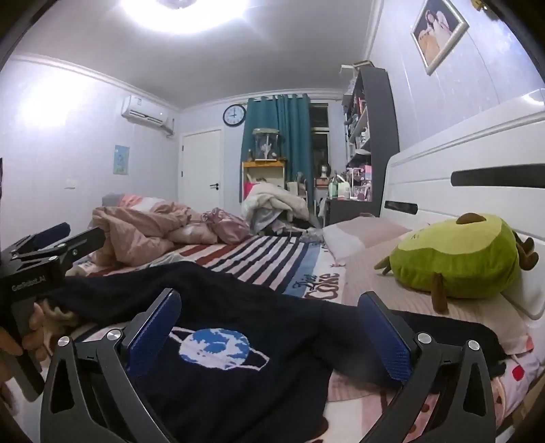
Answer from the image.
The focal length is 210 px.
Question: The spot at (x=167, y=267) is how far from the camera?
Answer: 0.5 m.

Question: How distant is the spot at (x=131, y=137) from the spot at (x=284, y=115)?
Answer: 2.4 m.

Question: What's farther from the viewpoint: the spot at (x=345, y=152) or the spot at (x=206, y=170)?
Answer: The spot at (x=206, y=170).

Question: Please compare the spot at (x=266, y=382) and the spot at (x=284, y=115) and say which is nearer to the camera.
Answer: The spot at (x=266, y=382).

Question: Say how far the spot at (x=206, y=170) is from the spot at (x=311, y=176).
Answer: 1.8 m.

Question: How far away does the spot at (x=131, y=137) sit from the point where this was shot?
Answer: 2.4 m.

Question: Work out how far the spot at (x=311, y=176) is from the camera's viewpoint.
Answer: 3.0 m.

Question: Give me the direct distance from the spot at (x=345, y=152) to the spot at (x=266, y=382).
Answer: 3.2 m.

